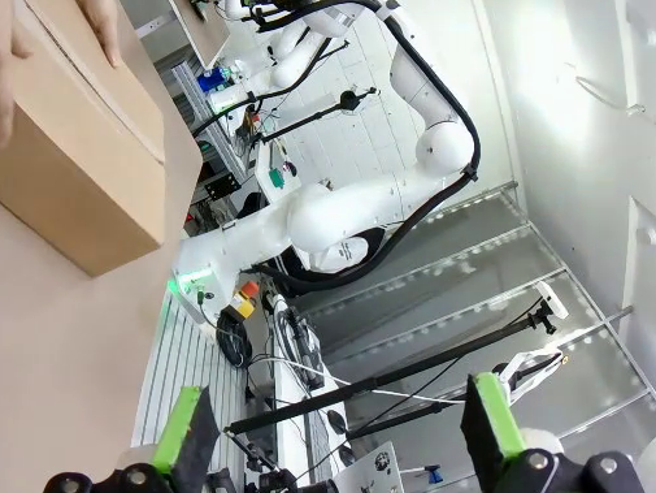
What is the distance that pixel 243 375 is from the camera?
1.18m

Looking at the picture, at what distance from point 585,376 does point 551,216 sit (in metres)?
1.31

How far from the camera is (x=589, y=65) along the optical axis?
2.20m

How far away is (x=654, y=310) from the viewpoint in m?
2.49

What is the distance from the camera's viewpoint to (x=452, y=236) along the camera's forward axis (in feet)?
12.62

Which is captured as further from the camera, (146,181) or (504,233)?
(504,233)

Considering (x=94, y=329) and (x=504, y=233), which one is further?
(x=504, y=233)

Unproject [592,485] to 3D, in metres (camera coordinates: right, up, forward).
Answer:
(0.062, -0.055, 0.087)

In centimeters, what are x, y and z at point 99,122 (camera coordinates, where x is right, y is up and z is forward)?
(-24.2, 13.2, 44.7)

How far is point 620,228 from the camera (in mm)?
2578

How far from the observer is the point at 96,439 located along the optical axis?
40.7 centimetres

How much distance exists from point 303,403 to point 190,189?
0.48 meters

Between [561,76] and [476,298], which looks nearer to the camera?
[561,76]

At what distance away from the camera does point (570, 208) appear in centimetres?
313.7

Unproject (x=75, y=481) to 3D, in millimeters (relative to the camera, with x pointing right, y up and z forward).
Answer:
(-60, -57, 92)

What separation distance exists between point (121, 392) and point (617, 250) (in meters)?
3.08

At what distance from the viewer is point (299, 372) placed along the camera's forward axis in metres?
1.26

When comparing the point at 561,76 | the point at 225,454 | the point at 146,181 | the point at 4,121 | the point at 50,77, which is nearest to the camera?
the point at 4,121

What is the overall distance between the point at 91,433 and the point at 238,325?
0.79 meters

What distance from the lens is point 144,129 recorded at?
0.56 meters

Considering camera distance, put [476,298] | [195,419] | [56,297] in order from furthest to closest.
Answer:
1. [476,298]
2. [56,297]
3. [195,419]

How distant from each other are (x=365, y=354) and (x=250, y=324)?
217.5 cm

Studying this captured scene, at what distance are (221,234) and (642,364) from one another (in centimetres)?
319.6
